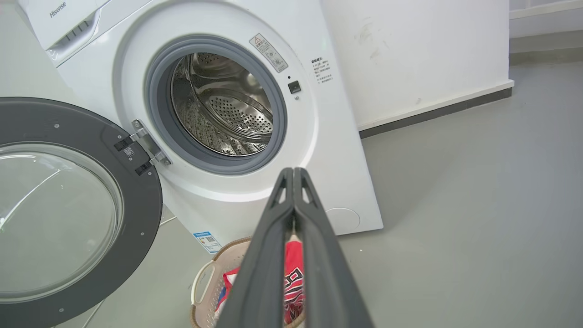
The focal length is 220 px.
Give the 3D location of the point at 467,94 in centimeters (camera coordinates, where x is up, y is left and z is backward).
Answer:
(29.8, -78.7, -96.2)

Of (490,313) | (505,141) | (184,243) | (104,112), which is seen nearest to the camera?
(490,313)

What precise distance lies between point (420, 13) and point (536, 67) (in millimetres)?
741

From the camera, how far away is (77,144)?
459 millimetres

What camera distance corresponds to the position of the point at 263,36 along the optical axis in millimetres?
419

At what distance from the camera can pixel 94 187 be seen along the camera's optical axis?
1.557ft

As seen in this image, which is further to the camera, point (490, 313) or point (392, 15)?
point (392, 15)

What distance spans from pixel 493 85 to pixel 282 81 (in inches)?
40.38

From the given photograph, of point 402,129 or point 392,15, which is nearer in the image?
point 392,15

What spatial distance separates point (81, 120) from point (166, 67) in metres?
0.212

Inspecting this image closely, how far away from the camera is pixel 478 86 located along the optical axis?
3.086 ft

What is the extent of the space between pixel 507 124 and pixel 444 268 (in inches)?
26.21

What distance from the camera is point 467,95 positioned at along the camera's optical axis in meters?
0.962

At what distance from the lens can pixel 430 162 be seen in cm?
81.8

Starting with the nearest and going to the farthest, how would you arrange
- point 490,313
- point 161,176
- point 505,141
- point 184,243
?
point 490,313 < point 161,176 < point 505,141 < point 184,243

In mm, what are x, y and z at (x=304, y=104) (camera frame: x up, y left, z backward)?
(123, -33, -479)

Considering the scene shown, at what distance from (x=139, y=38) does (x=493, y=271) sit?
2.974 feet

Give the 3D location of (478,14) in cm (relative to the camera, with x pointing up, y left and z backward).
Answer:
(55.3, -71.4, -80.2)

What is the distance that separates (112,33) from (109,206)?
36.9cm

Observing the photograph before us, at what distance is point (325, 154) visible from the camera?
1.709 ft

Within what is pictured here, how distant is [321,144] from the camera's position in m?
0.507

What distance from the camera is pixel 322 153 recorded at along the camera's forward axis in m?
0.521

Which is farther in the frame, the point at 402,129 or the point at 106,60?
the point at 402,129
